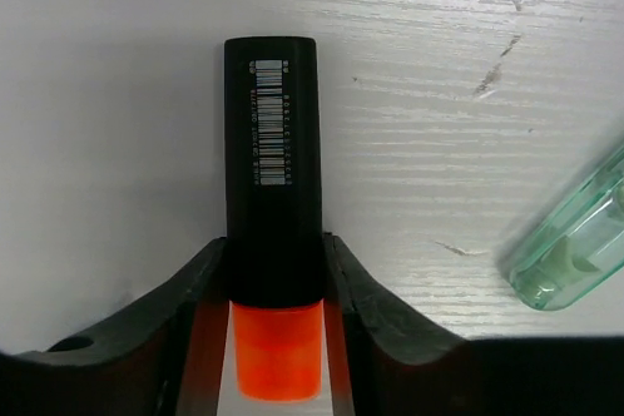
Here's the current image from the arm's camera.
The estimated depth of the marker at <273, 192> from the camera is 132 mm.
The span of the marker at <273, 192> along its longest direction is 101 mm.
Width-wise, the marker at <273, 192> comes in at 26 mm.
